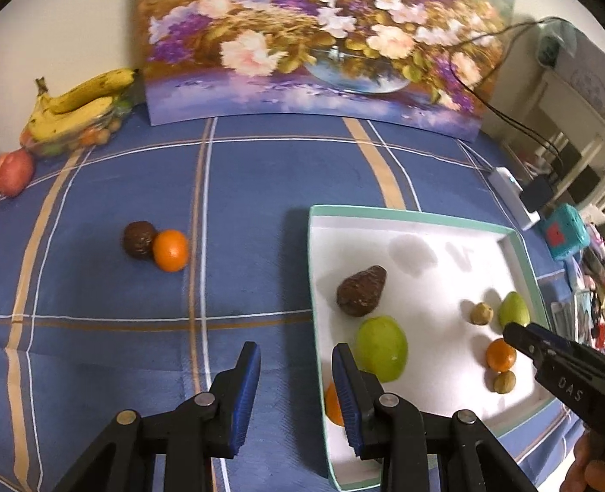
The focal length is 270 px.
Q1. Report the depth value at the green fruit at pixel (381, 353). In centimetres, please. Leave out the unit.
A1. 16.6

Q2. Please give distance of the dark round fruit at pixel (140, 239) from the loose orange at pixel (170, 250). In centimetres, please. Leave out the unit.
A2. 3.6

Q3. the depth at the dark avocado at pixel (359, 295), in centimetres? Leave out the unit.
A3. 19.6

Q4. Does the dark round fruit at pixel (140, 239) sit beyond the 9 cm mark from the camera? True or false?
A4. True

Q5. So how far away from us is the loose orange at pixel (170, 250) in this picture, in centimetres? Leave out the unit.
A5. 19.5

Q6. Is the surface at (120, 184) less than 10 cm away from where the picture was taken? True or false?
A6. False

